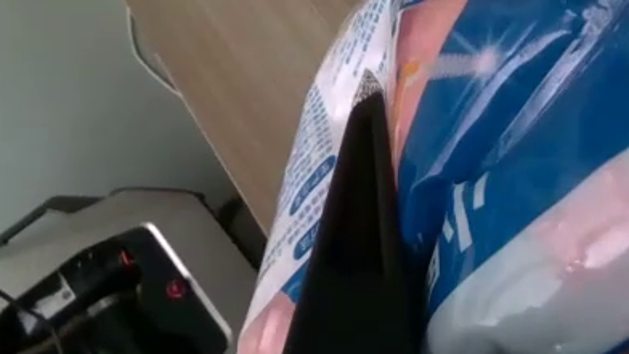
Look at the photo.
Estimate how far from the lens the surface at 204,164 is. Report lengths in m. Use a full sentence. From the lens, the surface at 204,164 is about 1.162 m away.
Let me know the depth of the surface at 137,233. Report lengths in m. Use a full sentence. The distance between the lens and the surface at 137,233 is 0.945 m.
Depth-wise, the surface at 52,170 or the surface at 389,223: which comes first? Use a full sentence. Of the surface at 52,170 and the surface at 389,223, nearest the camera position is the surface at 389,223.
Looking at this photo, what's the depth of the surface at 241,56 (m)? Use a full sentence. The camera is separated from the surface at 241,56 by 0.430 m.
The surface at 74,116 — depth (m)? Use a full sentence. The z-distance from the camera to the surface at 74,116 is 1.246 m.
